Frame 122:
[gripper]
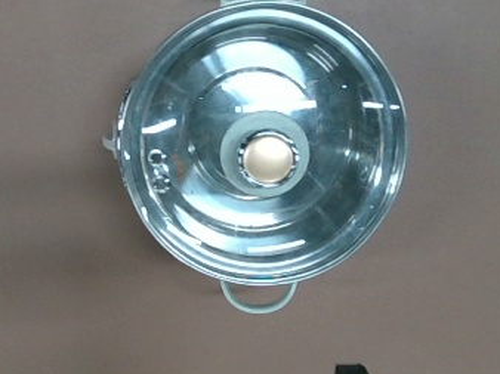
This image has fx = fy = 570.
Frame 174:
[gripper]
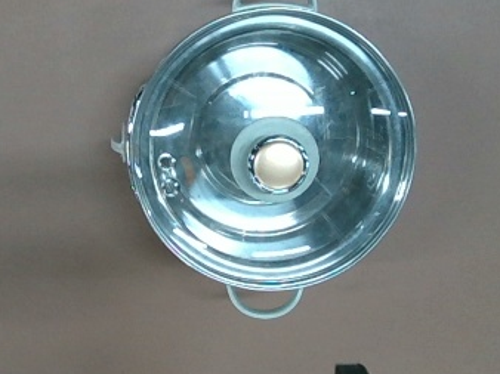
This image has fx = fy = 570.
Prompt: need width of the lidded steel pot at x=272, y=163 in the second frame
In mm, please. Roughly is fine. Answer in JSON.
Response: {"result_mm": 250}

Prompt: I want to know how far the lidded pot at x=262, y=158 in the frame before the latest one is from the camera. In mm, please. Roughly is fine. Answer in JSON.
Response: {"result_mm": 434}

